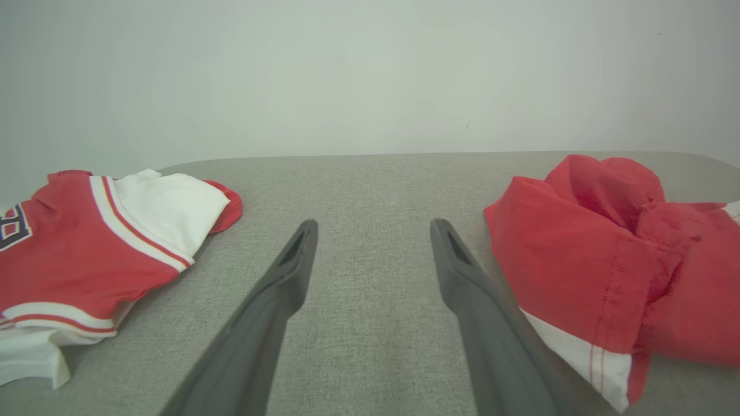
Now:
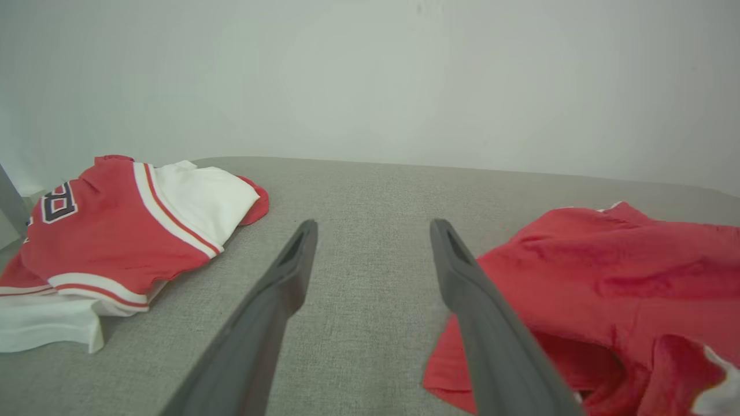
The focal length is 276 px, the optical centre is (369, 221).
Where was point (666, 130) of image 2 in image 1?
[642, 98]
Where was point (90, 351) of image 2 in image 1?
[55, 386]
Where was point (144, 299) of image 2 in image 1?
[110, 323]
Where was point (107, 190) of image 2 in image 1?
[64, 209]
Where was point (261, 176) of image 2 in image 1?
[232, 179]
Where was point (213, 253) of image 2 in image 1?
[182, 266]
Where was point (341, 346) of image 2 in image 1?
[328, 352]
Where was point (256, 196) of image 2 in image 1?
[227, 201]
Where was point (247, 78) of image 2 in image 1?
[211, 77]
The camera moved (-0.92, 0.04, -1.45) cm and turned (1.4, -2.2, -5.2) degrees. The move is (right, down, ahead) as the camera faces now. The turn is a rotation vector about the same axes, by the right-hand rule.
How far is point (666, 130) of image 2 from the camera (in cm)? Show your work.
Same point in image 1: (642, 98)
Lens distortion: too large to triangulate
Depth ≈ 59.6 cm
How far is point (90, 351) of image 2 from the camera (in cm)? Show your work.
Same point in image 1: (55, 386)
Lens distortion: too large to triangulate
Depth ≈ 18.4 cm
